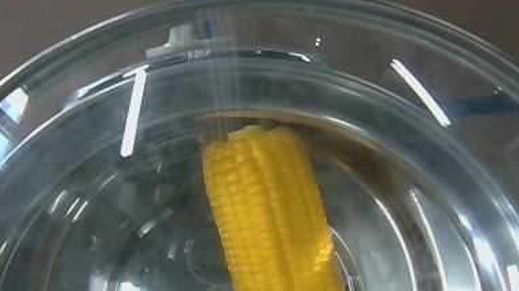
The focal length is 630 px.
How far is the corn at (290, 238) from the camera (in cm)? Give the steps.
Actual span ≈ 4.6 cm
Edge pixels: (227, 257), (328, 228)
Span in pixels = √((328 − 227)² + (257 − 228)²) = 105 px
Depth = focal length × actual span / span in pixels = 630 × 4.6 / 105 = 27.6 cm
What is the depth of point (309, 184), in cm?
27.2
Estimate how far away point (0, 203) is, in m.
0.202
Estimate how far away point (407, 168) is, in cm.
22.6
